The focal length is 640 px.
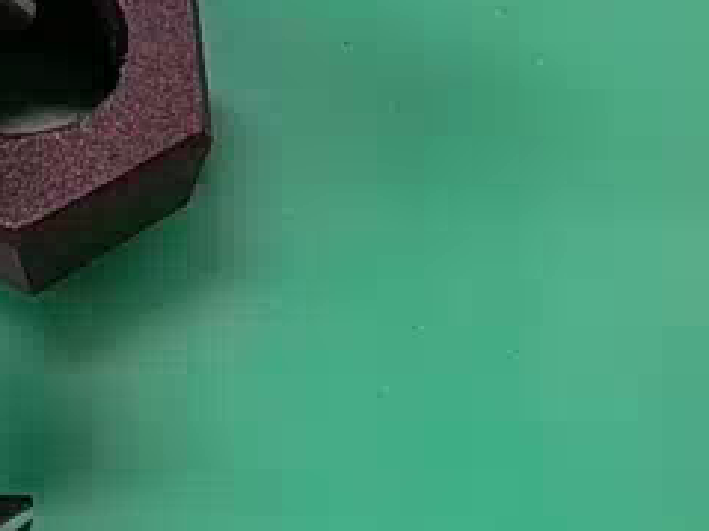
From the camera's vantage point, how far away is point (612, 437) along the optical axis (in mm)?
227

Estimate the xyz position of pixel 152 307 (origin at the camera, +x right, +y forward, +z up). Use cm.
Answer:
(-5.7, 18.1, -1.2)

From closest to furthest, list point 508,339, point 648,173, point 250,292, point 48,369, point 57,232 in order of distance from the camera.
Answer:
point 57,232, point 48,369, point 250,292, point 508,339, point 648,173

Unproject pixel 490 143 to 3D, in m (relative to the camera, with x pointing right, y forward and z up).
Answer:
(0.051, 0.241, 0.046)

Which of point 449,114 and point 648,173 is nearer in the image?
point 449,114

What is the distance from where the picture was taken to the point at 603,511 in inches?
8.59

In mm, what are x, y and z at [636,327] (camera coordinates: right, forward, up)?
(107, 244, -24)

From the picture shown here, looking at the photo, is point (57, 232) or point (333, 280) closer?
point (57, 232)

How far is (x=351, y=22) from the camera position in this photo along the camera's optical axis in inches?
9.11

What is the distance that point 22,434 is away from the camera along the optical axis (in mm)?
162

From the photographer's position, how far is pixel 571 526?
0.696ft

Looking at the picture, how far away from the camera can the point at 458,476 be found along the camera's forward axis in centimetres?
20.2

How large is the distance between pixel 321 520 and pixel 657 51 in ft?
0.81

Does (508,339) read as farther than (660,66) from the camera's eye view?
No

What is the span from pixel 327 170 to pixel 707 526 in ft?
0.61

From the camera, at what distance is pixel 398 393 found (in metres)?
0.20

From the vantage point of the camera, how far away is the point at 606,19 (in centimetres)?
28.2

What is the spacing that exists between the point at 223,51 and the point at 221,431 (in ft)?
0.40

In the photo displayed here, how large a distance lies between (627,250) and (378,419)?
12.6cm

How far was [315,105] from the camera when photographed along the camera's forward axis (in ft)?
0.71

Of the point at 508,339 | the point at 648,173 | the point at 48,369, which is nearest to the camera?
the point at 48,369

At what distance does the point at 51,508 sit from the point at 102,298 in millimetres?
55

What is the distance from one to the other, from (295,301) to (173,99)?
0.07 metres
